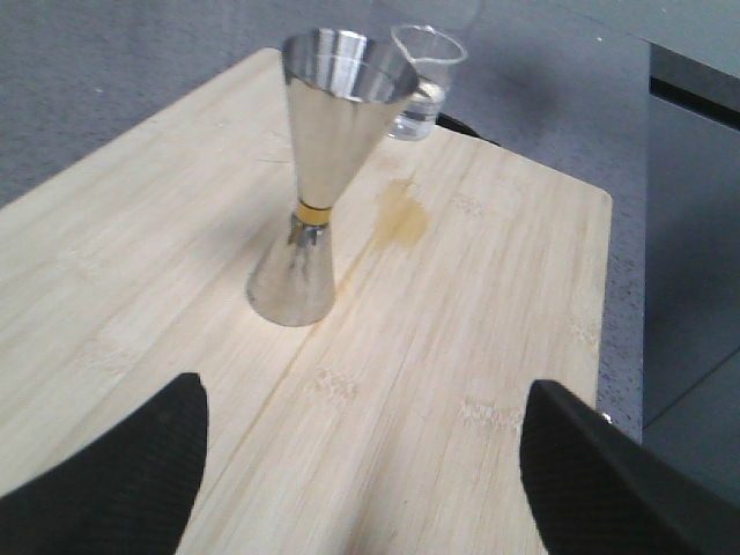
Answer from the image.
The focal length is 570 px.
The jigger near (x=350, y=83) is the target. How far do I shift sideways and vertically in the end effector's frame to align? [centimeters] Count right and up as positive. (-0.5, 5.7)
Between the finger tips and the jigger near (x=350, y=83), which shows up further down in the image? the finger tips
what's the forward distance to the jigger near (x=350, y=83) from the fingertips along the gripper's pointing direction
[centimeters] 12.3
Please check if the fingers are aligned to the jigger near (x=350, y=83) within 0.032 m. no
